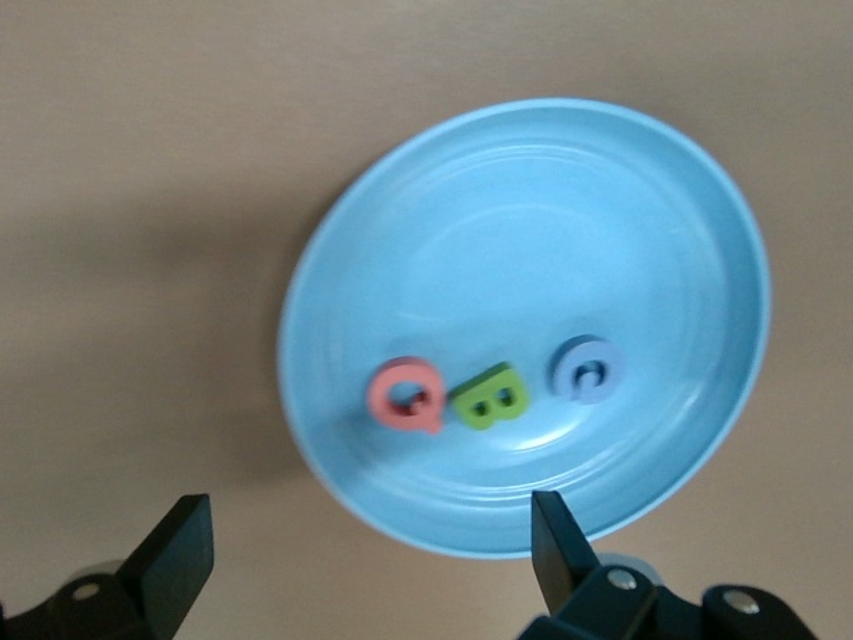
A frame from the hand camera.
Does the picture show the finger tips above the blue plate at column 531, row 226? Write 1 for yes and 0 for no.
0
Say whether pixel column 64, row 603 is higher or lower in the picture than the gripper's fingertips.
lower
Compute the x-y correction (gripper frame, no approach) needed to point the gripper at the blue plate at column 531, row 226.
right 2.4 inches, up 3.3 inches
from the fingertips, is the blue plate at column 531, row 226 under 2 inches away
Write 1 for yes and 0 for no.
0
